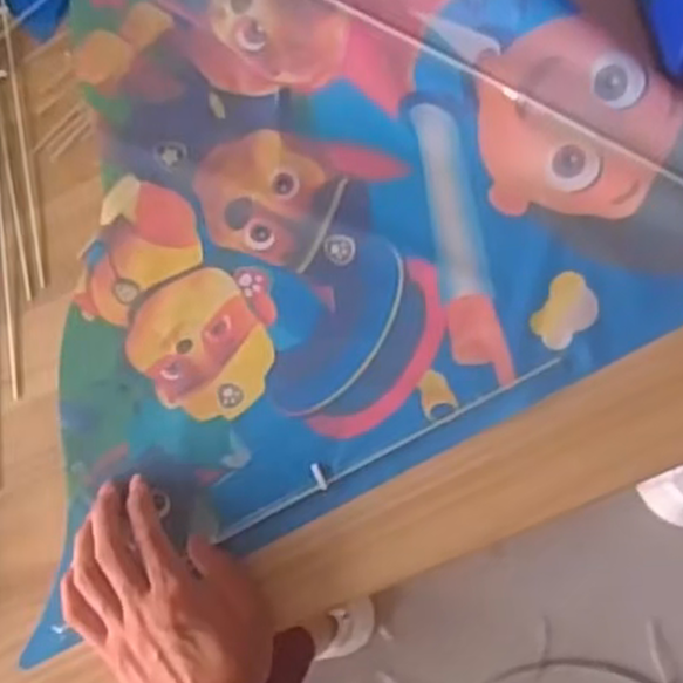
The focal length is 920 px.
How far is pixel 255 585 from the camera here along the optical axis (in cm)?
56.0

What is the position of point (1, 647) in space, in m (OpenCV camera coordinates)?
(-0.226, 0.203, 0.578)

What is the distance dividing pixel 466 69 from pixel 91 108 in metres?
0.252

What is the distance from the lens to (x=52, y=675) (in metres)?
0.572

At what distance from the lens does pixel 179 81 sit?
657 millimetres

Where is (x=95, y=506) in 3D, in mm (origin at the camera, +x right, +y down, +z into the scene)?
(-158, 107, 575)

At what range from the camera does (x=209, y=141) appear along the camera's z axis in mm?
646

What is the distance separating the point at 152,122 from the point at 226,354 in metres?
0.168

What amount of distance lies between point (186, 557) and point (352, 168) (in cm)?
27.7

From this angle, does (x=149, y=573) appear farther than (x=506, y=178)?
No

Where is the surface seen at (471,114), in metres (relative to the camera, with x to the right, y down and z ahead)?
(0.083, -0.141, 0.627)

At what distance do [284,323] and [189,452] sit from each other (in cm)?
10.5

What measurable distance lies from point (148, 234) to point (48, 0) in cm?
18.6

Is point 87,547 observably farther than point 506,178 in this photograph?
No

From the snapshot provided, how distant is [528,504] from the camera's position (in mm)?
578

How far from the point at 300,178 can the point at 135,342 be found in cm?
15.5

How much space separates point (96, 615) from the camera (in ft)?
1.795

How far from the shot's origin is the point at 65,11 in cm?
68.0

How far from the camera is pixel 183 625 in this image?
1.727ft

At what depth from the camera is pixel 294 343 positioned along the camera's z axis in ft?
1.991
